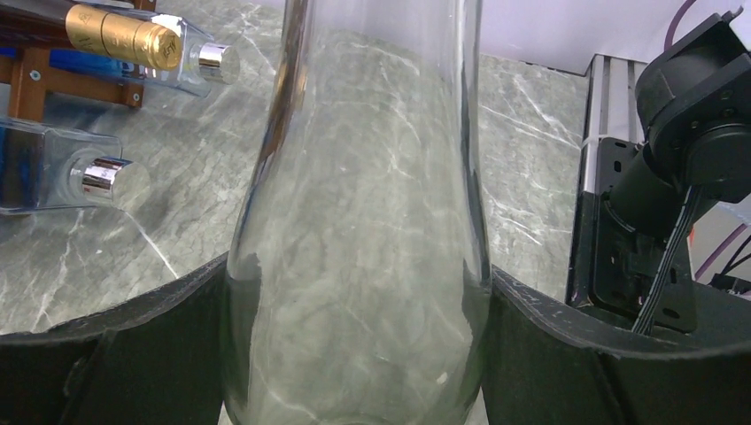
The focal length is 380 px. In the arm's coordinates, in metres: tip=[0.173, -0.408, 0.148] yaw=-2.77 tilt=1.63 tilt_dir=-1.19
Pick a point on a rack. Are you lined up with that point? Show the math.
Rack: pixel (31, 76)
Where the gripper would land if it went straight down: (358, 259)
Offset right in the image ≈ -0.268 m
Offset up in the image ≈ 0.193 m
Image right, in the arm's axes = (cos(yaw), sin(yaw)) = (cos(-2.77), sin(-2.77)) = (-0.932, -0.363)
Image up, in the arm's axes = (-sin(yaw), cos(yaw)) = (0.363, -0.932)
Move = offset right × image right + offset up × image up = -0.268 × (-0.932, -0.363) + 0.193 × (0.363, -0.932) = (0.320, -0.083) m
Goal = tip + move = (0.173, -0.408) + (0.320, -0.083) = (0.493, -0.491) m
Length of the move = √(0.320² + (-0.083)²) = 0.331 m
Lined up (within 0.02 m)? 0.331 ≥ 0.02, so no
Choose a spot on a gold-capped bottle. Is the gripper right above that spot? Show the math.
Gold-capped bottle: pixel (119, 35)
Where the gripper would land if it went straight down: (358, 259)
Offset right in the image ≈ -0.161 m
Offset up in the image ≈ 0.160 m
Image right, in the arm's axes = (cos(yaw), sin(yaw)) = (cos(-2.77), sin(-2.77)) = (-0.932, -0.363)
Image up, in the arm's axes = (-sin(yaw), cos(yaw)) = (0.363, -0.932)
Move = offset right × image right + offset up × image up = -0.161 × (-0.932, -0.363) + 0.160 × (0.363, -0.932) = (0.208, -0.091) m
Goal = tip + move = (0.173, -0.408) + (0.208, -0.091) = (0.381, -0.499) m
Length of the move = √(0.208² + (-0.091)²) = 0.227 m
Lined up (within 0.02 m)? 0.227 ≥ 0.02, so no
